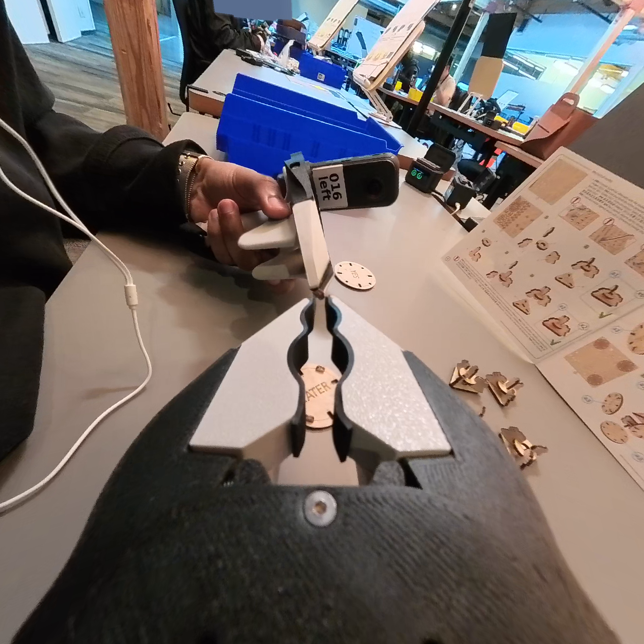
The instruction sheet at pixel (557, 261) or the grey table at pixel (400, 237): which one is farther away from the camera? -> The grey table
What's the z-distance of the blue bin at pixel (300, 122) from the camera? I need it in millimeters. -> 401 millimeters
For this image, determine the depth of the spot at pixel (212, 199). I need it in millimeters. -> 242 millimeters
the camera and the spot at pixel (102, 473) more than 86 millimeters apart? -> Yes
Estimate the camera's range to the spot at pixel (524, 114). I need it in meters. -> 4.622 meters
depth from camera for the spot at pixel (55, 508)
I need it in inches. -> 5.0 inches
